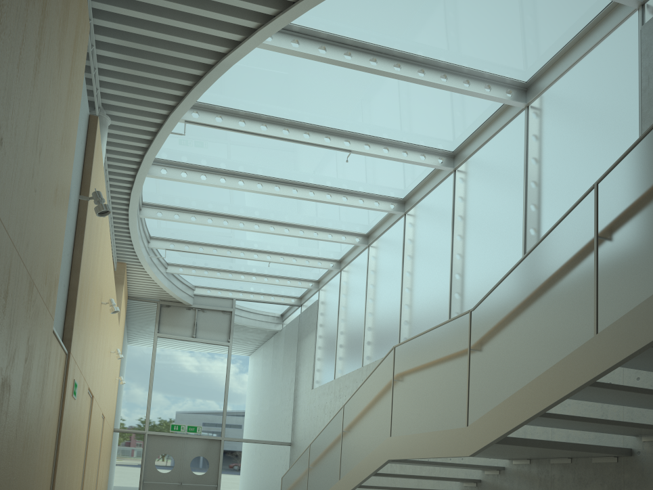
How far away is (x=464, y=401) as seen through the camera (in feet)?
15.3

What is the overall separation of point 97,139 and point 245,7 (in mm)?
1786

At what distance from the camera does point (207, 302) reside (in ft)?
52.9

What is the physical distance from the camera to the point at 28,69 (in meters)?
2.70

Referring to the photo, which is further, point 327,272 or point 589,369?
point 327,272

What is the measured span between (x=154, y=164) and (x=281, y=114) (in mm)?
2433

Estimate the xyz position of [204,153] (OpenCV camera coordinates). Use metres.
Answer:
(-1.84, -1.30, 9.45)

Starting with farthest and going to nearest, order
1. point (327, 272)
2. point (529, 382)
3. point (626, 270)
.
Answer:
point (327, 272) > point (529, 382) > point (626, 270)

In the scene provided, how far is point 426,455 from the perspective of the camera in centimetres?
502

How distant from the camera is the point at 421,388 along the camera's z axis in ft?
17.9

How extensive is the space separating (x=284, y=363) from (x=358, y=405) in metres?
9.44

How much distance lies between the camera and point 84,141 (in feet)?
17.2

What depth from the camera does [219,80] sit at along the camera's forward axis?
7.80 m

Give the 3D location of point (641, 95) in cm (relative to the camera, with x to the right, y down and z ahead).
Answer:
(294, -133, 592)

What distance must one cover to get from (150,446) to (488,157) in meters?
10.9

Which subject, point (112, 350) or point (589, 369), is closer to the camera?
point (589, 369)

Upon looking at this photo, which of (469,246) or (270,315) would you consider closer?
(469,246)

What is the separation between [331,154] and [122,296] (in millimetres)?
5916

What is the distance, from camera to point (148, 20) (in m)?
6.28

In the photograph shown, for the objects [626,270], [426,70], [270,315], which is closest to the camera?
[626,270]

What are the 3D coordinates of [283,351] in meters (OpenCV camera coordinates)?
(-1.24, 2.96, 16.28)

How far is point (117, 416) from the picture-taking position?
1424cm

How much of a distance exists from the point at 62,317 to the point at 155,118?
12.0 ft
